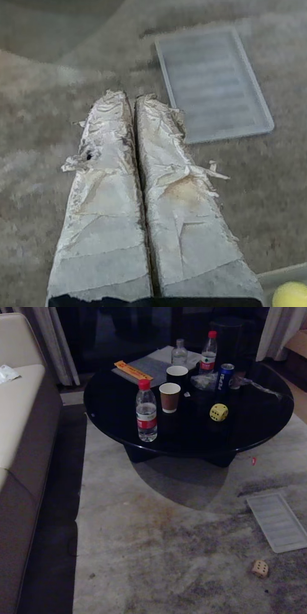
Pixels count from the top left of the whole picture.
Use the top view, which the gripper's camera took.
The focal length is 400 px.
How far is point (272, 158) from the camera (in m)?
0.741
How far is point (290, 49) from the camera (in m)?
0.861
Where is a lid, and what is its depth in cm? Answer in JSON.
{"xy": [212, 84], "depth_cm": 82.4}
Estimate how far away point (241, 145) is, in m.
0.757
